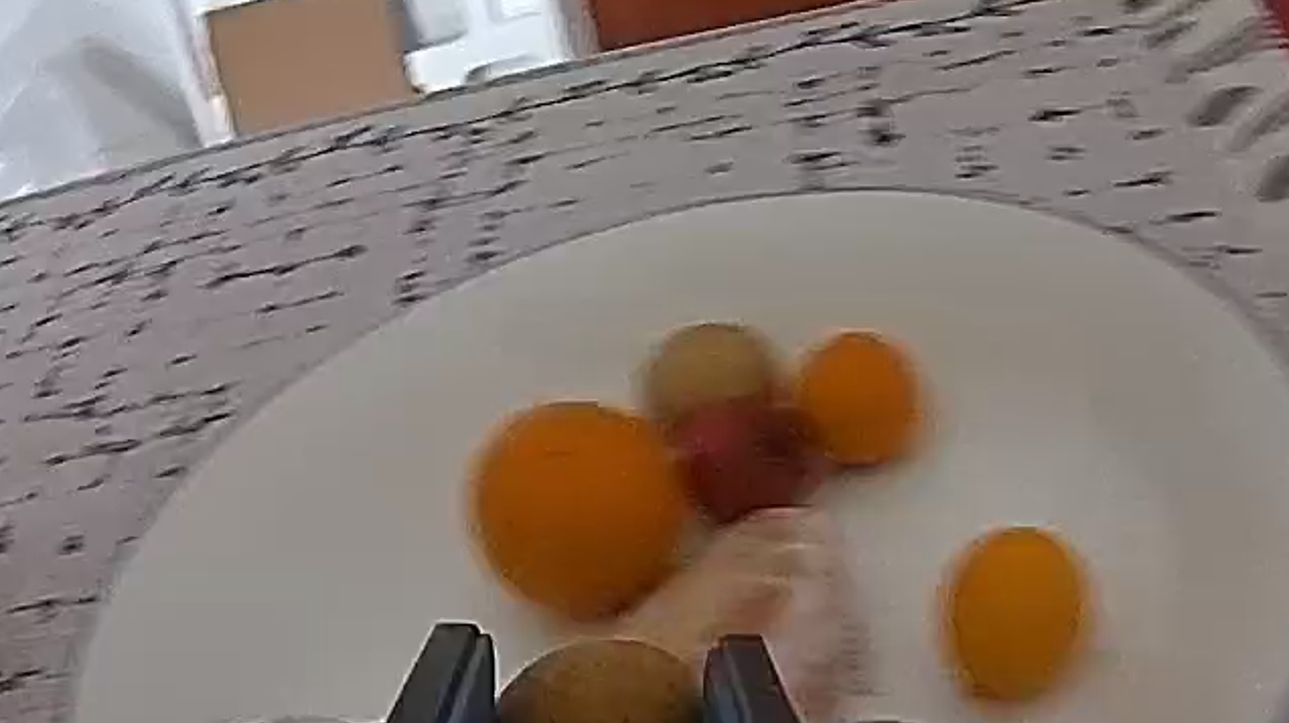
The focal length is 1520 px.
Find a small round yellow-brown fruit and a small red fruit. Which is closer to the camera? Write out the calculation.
Small round yellow-brown fruit: at (604, 715), depth ~ 12.6 cm
Small red fruit: at (750, 460), depth ~ 27.2 cm
Comparison: 12.6 < 27.2
Closer to the camera: small round yellow-brown fruit
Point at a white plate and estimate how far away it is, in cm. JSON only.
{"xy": [1099, 395], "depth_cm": 26.1}
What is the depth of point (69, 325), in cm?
45.3
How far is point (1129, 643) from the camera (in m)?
0.22
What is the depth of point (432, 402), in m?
0.31
